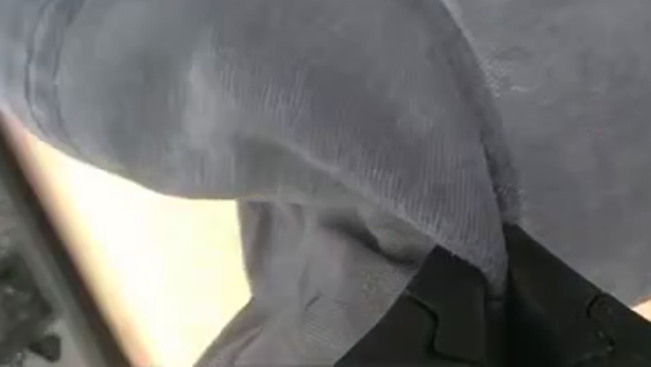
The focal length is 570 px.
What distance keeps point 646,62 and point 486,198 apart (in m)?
0.05

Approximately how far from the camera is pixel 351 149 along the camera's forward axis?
98 millimetres

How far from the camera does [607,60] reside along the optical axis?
109 millimetres

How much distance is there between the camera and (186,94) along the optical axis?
116 millimetres

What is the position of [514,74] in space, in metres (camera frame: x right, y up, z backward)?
(0.037, 0.021, -0.107)

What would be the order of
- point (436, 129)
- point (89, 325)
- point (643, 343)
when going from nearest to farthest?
point (643, 343)
point (436, 129)
point (89, 325)

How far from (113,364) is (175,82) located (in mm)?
418

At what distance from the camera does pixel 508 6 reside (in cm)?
10.6

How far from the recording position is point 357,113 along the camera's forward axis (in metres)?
0.10

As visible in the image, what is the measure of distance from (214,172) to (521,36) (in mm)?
68

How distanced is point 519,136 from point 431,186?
0.03 meters

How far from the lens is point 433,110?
96mm

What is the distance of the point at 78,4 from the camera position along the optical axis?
118 millimetres

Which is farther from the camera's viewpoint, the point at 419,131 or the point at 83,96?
the point at 83,96

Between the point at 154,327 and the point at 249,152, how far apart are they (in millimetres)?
367

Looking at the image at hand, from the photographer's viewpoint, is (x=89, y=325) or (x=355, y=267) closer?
(x=355, y=267)

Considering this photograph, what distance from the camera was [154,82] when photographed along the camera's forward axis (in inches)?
4.64

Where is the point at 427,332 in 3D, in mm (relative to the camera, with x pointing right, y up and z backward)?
(12, -17, -65)

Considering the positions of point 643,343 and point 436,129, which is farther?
point 436,129

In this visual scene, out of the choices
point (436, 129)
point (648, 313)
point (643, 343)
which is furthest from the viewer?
point (648, 313)

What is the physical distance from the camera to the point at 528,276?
0.257 feet

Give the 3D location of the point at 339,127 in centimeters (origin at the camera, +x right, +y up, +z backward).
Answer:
(0.3, 1.0, -9.9)
